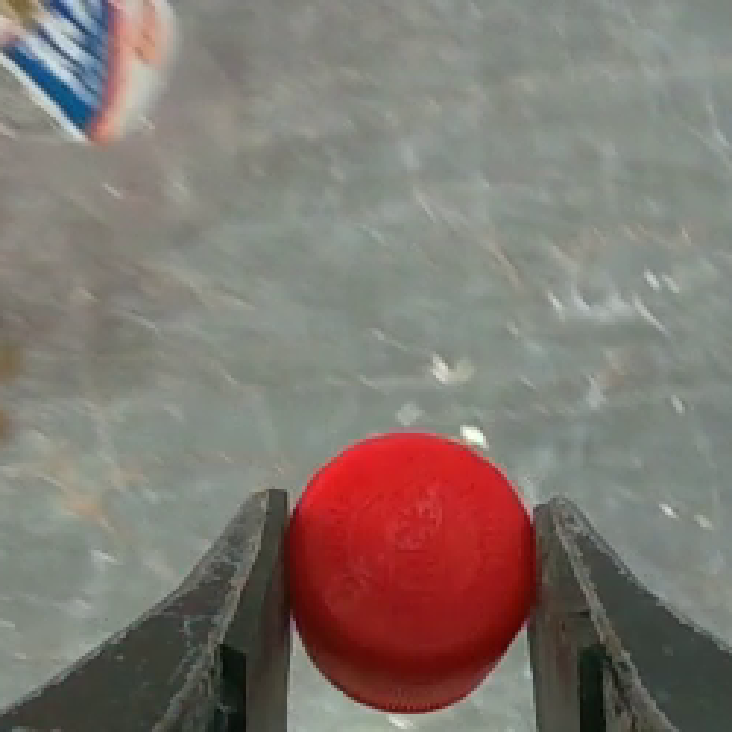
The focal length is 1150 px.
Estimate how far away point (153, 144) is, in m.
0.437
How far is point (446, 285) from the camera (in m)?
0.381
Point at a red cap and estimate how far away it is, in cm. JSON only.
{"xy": [408, 534], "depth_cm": 13.7}
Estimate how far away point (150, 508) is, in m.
0.380
